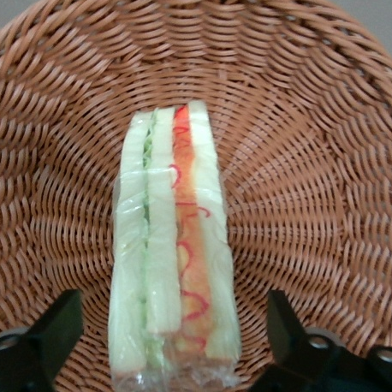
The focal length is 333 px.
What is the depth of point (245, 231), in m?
0.226
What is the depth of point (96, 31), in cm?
18.4
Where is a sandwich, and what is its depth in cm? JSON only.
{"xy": [174, 255], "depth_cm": 13.1}
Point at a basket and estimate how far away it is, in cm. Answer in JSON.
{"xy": [336, 152], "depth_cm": 21.8}
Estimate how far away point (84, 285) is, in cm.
23.1
